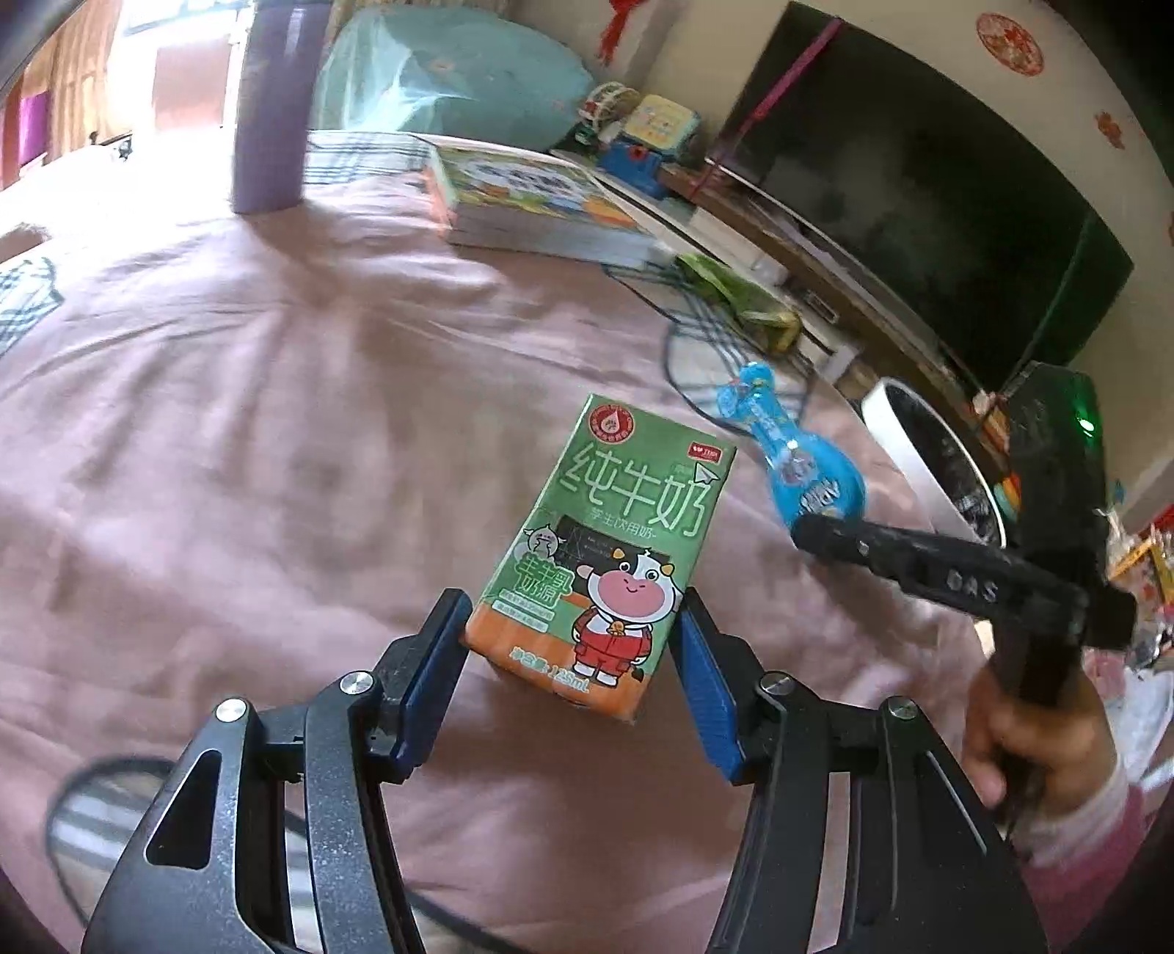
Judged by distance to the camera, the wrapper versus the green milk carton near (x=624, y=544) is farther.
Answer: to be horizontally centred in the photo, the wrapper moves left.
